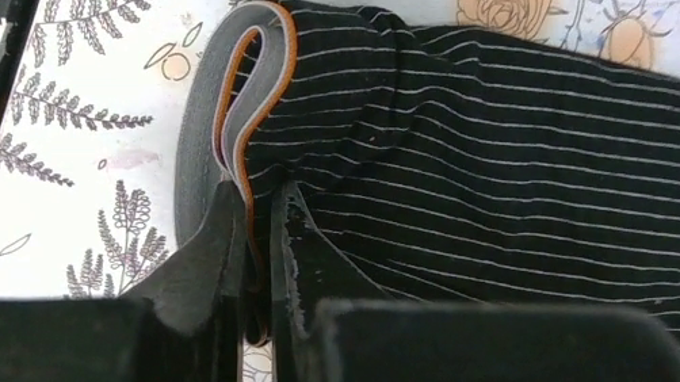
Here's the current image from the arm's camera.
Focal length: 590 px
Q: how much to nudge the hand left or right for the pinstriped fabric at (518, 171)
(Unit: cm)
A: 7.3 right
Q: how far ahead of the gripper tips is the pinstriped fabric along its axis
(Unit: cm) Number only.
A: 1.4
